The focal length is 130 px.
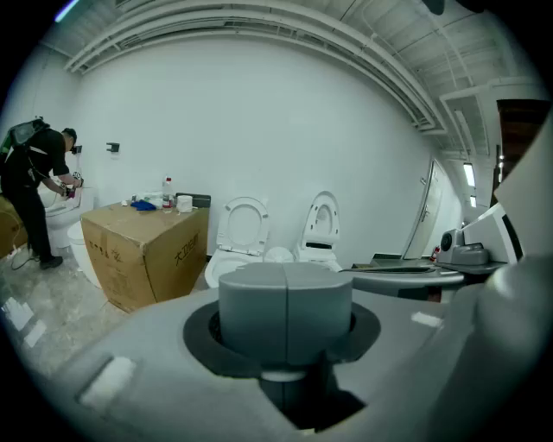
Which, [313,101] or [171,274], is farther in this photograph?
[313,101]

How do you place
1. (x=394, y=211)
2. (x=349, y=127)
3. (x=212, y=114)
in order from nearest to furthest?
(x=212, y=114)
(x=349, y=127)
(x=394, y=211)

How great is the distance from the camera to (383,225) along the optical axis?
1.532 metres

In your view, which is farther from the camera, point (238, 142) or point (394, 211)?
point (394, 211)

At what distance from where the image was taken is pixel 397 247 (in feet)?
5.759

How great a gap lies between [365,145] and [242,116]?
51.60 inches

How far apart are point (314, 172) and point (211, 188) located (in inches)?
38.26

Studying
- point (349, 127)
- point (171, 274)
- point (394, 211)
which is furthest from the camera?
point (394, 211)

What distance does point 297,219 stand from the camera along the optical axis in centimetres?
129.4

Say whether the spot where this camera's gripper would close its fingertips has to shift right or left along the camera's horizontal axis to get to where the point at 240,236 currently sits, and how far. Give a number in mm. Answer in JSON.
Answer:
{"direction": "left", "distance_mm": 285}

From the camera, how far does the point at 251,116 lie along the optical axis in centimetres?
95.6

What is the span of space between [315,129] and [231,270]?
143.8 cm

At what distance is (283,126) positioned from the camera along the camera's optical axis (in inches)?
40.31

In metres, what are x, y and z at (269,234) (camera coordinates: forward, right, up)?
(1.286, -0.095, -0.154)

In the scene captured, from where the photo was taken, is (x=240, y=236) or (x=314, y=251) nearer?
(x=240, y=236)

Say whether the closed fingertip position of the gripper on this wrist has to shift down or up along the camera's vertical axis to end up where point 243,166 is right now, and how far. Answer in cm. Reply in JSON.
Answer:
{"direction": "up", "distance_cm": 51.5}

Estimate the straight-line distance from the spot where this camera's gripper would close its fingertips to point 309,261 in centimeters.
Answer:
105.9

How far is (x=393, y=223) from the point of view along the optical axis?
1.561 metres

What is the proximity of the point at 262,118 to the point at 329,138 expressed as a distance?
664 mm

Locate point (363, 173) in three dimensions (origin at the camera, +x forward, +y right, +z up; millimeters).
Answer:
(1269, 947, 506)

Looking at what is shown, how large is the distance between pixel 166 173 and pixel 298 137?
126.8 cm

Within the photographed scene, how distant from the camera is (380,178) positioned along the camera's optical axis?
1319 millimetres

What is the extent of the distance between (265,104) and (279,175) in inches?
26.78

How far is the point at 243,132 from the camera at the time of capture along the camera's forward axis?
3.236 ft

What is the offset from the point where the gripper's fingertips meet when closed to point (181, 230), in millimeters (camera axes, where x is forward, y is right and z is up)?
(548, -572, -12)

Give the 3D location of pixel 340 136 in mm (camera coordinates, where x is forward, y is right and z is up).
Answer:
(1119, 629, 834)

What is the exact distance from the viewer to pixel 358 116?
1.072m
